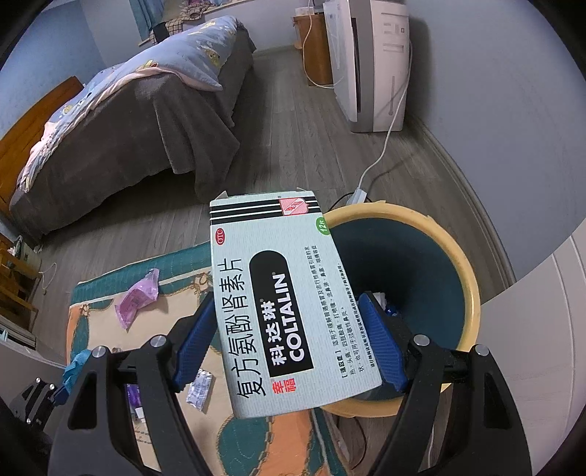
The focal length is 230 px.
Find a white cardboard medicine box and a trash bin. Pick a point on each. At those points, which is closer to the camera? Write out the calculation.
White cardboard medicine box: pixel (296, 346), depth: about 9.2 cm
Trash bin: pixel (393, 250), depth: about 31.6 cm
Depths: 9.2 < 31.6
Closer: white cardboard medicine box
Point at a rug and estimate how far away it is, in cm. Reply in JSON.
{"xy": [184, 275], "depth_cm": 30.7}
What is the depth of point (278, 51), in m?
2.084
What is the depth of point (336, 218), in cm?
28.6
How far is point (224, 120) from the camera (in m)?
0.763
